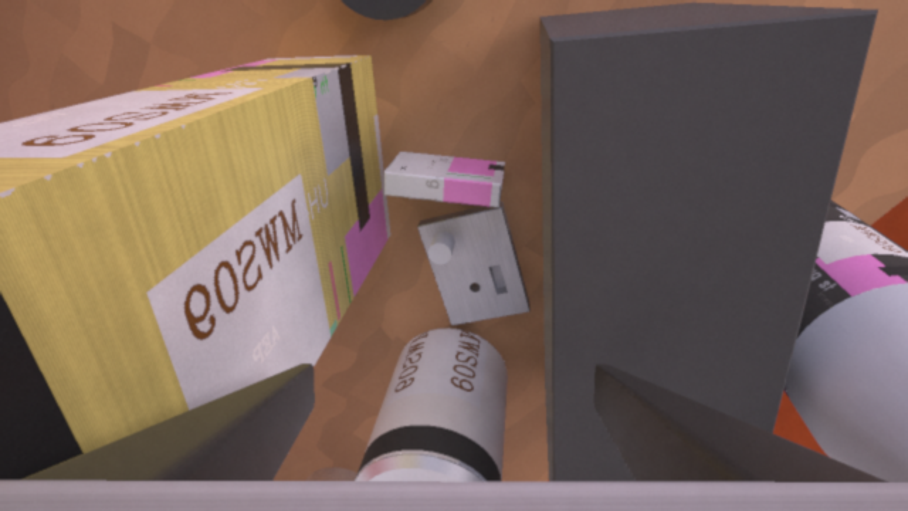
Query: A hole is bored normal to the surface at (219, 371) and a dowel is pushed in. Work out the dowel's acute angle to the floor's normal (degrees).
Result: About 90°.
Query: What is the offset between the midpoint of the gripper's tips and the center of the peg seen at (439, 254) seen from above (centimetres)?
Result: About 3.5 cm.
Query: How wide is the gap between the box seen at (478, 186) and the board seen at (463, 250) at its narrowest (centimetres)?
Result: About 1.1 cm.
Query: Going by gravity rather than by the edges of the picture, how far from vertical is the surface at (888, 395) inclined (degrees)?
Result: About 25°.
